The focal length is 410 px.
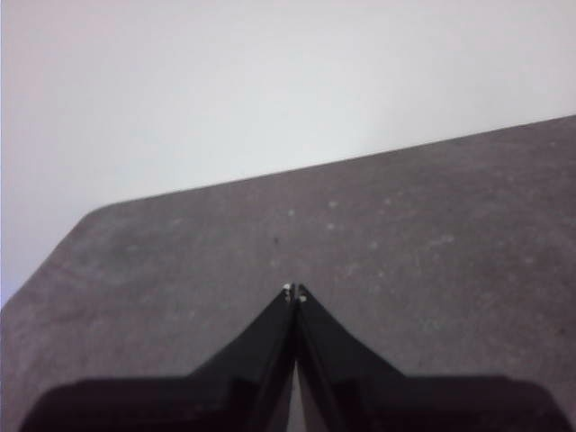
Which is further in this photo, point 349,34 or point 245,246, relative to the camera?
point 349,34

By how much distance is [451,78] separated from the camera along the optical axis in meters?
0.76

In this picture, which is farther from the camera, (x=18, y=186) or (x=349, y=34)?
(x=18, y=186)

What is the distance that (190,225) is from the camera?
0.64 meters

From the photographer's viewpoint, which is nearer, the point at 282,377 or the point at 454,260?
the point at 282,377

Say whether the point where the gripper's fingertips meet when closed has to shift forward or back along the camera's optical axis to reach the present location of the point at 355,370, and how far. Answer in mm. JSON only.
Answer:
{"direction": "back", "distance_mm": 52}

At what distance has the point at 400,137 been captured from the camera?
79.9 centimetres

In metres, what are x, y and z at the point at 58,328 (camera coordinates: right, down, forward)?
(-0.258, 0.122, 0.447)

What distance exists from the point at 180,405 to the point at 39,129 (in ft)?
2.63

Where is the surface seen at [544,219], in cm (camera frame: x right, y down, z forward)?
(29.6, 0.3, 48.9)

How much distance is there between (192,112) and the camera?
72.9 centimetres

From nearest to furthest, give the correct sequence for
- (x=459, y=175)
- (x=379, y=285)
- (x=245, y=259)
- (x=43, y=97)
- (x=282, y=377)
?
(x=282, y=377)
(x=379, y=285)
(x=245, y=259)
(x=459, y=175)
(x=43, y=97)

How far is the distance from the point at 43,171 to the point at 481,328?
2.454ft

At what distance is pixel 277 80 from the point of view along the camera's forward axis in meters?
0.72

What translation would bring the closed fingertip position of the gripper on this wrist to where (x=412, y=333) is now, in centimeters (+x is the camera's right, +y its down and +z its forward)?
(10.2, 7.4, 22.2)

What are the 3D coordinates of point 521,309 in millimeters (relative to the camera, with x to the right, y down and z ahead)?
(199, 81, 361)

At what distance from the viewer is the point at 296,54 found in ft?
2.31

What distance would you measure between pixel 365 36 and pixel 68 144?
1.815ft

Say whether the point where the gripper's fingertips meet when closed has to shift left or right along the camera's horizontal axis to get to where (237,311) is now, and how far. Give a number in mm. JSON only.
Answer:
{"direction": "left", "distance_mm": 59}

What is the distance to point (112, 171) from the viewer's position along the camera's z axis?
757 mm

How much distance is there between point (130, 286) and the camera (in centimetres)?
50.0

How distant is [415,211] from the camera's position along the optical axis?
0.56 meters

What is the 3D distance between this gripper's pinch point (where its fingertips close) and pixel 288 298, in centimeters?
1.4

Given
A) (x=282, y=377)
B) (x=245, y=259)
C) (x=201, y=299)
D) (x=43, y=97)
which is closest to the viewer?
(x=282, y=377)

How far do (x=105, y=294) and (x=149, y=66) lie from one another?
0.40m

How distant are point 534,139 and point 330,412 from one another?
796 millimetres

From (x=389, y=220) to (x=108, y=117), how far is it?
0.51 meters
